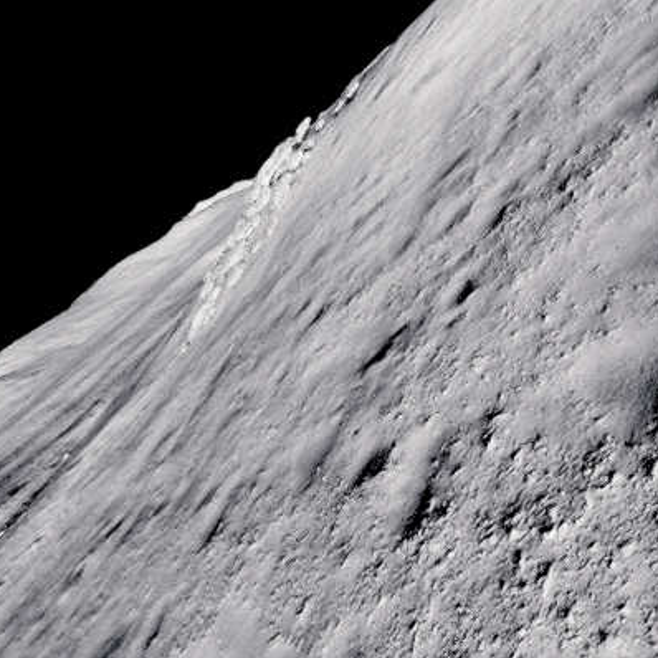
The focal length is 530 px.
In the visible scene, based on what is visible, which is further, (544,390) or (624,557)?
(544,390)

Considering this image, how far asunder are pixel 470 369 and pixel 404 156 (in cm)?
792

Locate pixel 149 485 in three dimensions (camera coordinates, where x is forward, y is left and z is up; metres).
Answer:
(11.91, 3.84, -3.39)

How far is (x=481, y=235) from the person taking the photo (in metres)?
6.93

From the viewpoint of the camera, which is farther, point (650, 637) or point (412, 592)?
point (412, 592)

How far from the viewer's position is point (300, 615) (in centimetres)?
492

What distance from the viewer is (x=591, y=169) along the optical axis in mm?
5824

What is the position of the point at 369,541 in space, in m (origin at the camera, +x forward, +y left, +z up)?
(4.80, -0.39, -1.93)

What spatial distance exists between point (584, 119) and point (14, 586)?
18.5 meters

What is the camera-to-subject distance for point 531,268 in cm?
551

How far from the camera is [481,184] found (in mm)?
7970

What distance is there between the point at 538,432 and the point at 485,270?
273 cm

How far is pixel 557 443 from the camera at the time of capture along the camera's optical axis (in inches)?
149

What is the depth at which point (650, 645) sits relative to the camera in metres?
2.53

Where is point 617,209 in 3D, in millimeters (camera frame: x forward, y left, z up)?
(4982, -2855, 1187)

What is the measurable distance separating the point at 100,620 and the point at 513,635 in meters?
7.98

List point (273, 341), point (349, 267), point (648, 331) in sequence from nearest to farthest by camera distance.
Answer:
point (648, 331) < point (349, 267) < point (273, 341)

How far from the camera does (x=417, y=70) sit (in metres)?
14.7

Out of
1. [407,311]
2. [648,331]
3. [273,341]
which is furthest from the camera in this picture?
[273,341]

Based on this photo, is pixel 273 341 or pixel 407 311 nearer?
pixel 407 311

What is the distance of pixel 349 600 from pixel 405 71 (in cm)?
1500

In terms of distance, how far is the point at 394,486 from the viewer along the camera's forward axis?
16.5 ft

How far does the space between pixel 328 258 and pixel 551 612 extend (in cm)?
942
